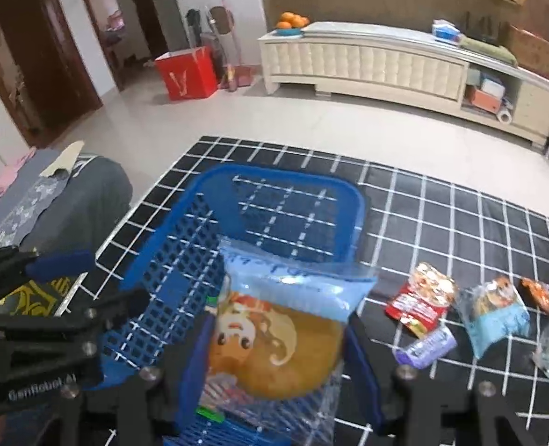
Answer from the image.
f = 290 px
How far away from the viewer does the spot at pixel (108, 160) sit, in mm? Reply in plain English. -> From the lens, the spot at pixel (108, 160) is about 694 mm away.
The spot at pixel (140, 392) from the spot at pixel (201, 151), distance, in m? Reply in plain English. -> The 3D distance between the spot at pixel (140, 392) and the spot at pixel (201, 151) comes to 0.542 m.
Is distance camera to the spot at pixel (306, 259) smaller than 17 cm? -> nope
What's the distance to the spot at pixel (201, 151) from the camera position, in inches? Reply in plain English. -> The spot at pixel (201, 151) is at a depth of 21.9 in.
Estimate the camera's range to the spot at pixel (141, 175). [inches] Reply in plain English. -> The spot at pixel (141, 175) sits 52.6 in from the camera.
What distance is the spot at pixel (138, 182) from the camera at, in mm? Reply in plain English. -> The depth of the spot at pixel (138, 182) is 1300 mm.
